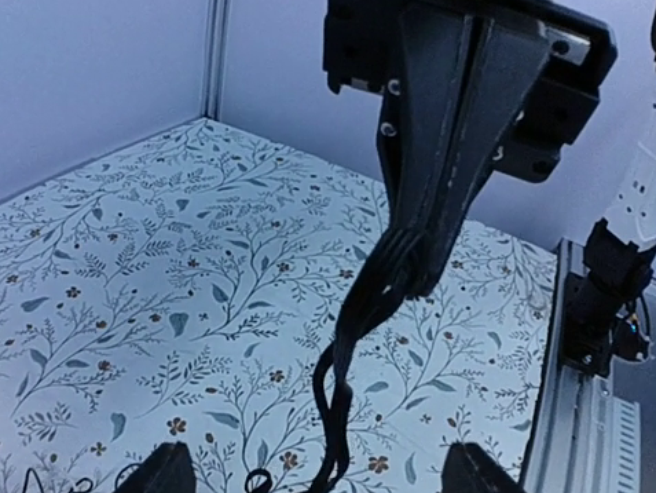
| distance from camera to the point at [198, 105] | 91.1 cm |
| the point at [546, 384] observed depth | 45.8 cm |
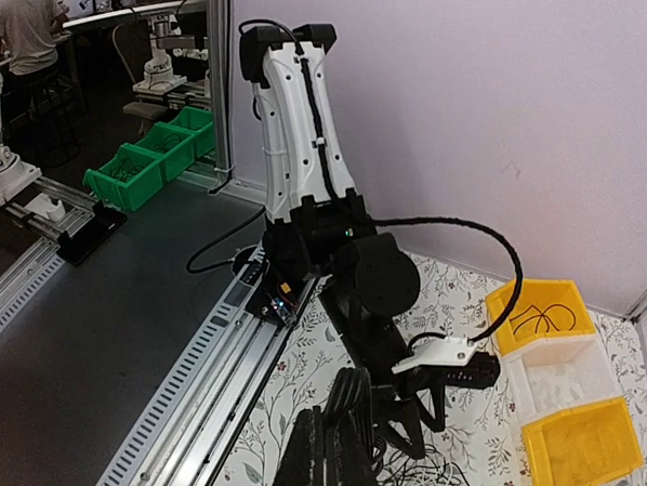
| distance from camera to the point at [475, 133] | 57.8 cm |
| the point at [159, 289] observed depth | 59.1 cm |
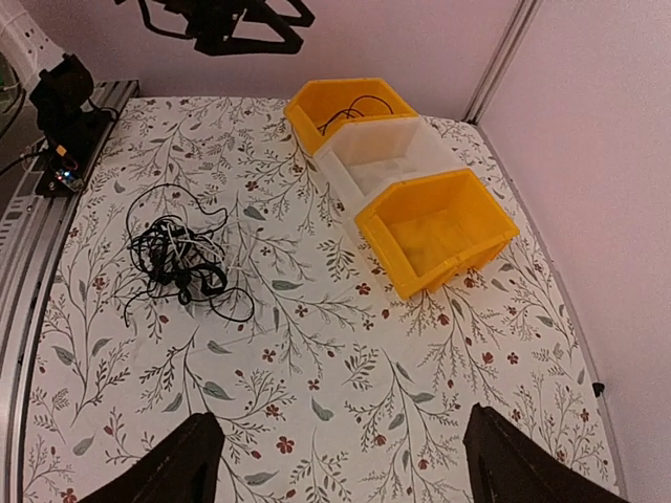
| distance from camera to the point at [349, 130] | 47.2 cm |
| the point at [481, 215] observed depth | 46.0 cm |
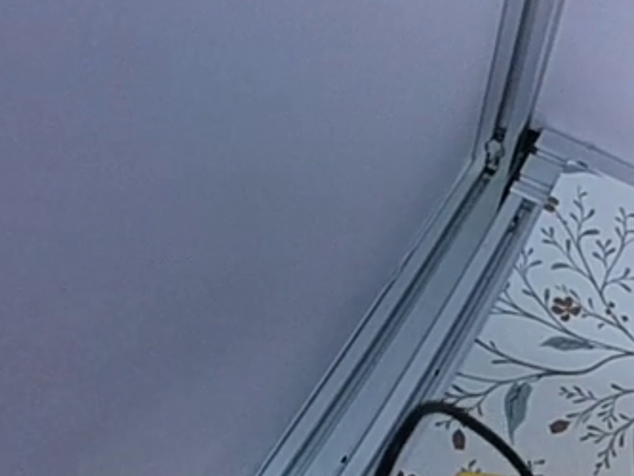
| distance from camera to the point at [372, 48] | 22.6 cm |
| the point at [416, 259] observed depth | 40.6 cm |
